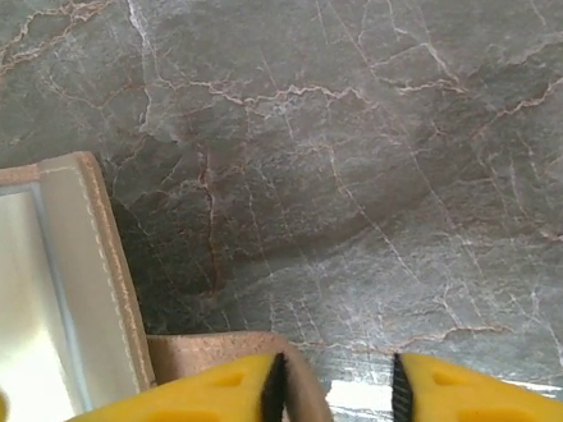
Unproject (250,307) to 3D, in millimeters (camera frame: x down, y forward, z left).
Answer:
(28, 148, 9)

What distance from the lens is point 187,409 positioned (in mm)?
73

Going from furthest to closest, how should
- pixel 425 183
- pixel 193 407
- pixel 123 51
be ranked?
pixel 123 51 → pixel 425 183 → pixel 193 407

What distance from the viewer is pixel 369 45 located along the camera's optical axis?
121 millimetres

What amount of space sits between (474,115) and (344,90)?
0.033m

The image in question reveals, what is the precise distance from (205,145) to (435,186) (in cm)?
6.5

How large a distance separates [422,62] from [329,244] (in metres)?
0.053

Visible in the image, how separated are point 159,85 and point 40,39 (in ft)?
0.145

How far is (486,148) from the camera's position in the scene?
0.377 ft

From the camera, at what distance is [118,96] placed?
15.2 centimetres

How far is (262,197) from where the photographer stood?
0.459ft

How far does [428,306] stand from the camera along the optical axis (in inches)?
5.03

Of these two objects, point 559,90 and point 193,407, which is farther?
point 559,90

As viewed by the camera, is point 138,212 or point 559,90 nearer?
point 559,90

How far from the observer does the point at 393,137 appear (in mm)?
123

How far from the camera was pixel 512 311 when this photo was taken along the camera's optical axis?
4.71 inches

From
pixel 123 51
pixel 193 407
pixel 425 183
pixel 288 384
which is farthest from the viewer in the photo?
pixel 123 51

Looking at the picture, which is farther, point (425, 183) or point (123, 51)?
point (123, 51)

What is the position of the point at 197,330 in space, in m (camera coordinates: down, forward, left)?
(0.036, 0.157, 0.025)

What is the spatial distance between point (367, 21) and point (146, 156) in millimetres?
75

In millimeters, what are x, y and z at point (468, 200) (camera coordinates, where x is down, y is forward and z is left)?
(-3, 119, -46)

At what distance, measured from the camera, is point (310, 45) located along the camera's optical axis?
0.415 ft

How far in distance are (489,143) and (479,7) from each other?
3.2cm
